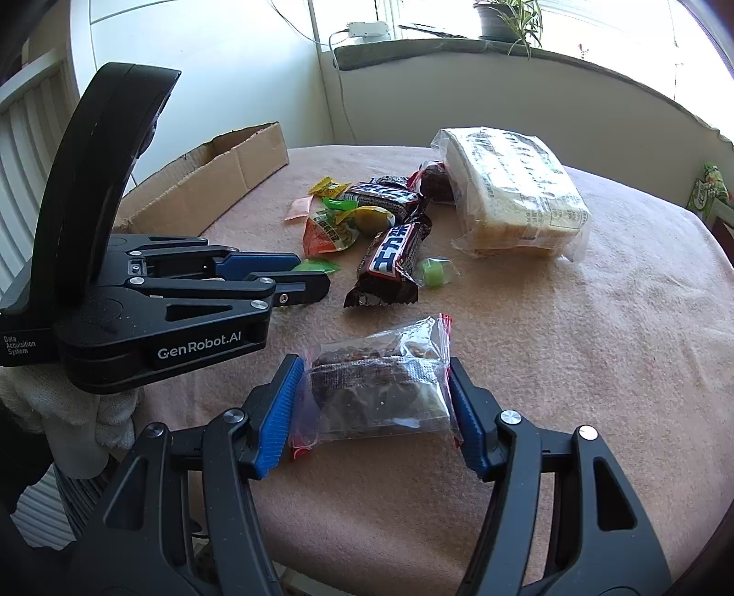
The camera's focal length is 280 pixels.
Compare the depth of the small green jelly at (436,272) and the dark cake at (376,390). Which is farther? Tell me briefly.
Farther: the small green jelly

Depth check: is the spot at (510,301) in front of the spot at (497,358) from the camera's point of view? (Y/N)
N.

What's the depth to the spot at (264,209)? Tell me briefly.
The spot at (264,209) sits about 10.5 in away.

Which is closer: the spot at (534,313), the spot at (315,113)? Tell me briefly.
The spot at (534,313) is closest.

